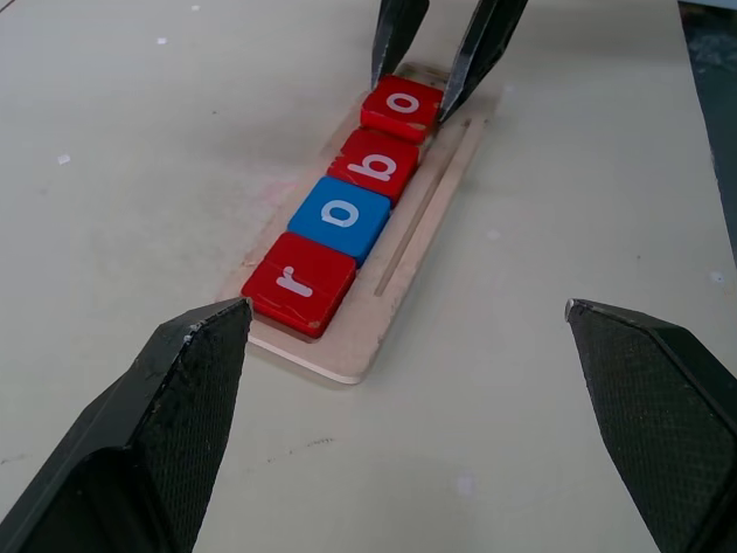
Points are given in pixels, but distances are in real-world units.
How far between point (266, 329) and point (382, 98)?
116mm

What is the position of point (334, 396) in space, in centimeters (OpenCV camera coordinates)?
(-1.1, 3.9, 14.8)

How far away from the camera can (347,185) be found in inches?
7.30

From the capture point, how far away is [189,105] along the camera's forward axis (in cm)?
21.7

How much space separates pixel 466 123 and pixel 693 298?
120 millimetres

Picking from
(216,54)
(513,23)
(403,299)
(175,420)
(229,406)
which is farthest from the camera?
(216,54)

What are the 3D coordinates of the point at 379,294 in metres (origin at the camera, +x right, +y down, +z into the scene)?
(0.004, 0.006, 0.164)

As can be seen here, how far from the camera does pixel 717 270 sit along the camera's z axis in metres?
0.181

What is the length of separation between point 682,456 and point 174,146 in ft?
0.681

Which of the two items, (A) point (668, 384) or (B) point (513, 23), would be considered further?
(B) point (513, 23)

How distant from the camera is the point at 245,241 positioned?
17.9 cm

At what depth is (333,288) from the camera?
0.160 m

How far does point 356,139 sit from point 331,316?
0.084m

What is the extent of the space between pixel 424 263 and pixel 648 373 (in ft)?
0.356

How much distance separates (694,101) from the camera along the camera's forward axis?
0.782 ft

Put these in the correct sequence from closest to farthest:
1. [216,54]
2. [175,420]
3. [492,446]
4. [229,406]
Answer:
[175,420] < [229,406] < [492,446] < [216,54]

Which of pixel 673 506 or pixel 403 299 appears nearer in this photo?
pixel 673 506

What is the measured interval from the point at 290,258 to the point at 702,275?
160 millimetres

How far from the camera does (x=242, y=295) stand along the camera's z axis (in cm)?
15.8

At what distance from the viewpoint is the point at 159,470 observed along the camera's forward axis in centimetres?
6.2

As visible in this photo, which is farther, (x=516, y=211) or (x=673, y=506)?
(x=516, y=211)

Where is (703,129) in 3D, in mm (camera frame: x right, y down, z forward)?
(167, -73, 227)

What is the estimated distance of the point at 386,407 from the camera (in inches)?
5.80
